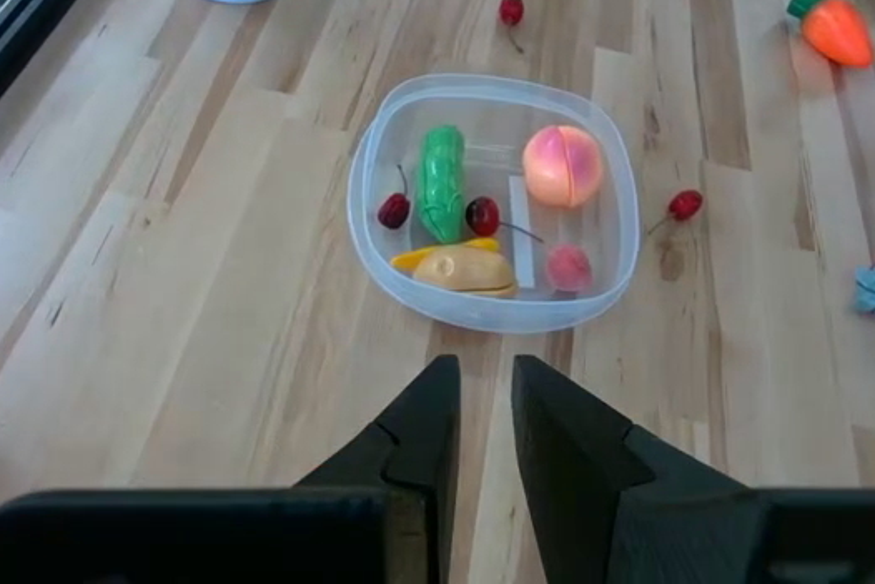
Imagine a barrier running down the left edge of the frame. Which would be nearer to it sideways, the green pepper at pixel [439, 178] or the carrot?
The green pepper
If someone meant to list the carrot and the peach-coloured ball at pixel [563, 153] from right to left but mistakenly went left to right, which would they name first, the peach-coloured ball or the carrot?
The peach-coloured ball
